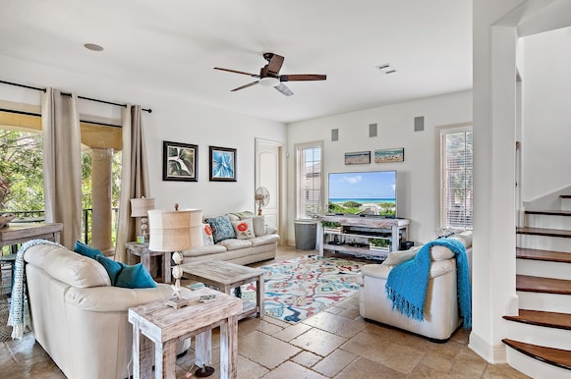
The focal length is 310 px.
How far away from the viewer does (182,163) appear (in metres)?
5.54

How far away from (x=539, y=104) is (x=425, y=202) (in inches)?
88.0

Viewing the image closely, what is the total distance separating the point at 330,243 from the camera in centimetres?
614

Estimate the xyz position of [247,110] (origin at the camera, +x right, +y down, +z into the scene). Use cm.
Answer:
(-76, -159, 634)

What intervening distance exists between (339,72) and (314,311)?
3063mm

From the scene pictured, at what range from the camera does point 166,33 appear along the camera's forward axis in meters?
3.20

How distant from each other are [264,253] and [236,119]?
2764mm

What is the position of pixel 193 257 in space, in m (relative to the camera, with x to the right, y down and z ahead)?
(-1.34, 0.99, 4.62)

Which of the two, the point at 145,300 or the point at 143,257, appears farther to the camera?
the point at 143,257

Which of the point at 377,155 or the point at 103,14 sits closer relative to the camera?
the point at 103,14

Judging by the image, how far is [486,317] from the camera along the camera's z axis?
95.4 inches

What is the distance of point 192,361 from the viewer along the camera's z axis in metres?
2.48

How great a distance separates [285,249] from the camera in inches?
269

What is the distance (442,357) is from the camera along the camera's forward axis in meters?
2.45

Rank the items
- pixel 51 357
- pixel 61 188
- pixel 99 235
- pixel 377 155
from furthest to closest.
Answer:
pixel 377 155
pixel 99 235
pixel 61 188
pixel 51 357

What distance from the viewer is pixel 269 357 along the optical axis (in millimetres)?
2494

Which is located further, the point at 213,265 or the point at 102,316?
the point at 213,265

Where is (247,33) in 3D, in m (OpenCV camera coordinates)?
(-0.38, -1.57, 3.18)

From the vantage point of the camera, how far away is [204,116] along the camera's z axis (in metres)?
5.90

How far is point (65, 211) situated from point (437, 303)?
4.45 metres

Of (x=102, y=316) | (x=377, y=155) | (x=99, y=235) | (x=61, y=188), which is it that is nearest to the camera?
(x=102, y=316)

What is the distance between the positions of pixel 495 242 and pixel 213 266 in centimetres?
270

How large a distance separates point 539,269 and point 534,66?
2479mm
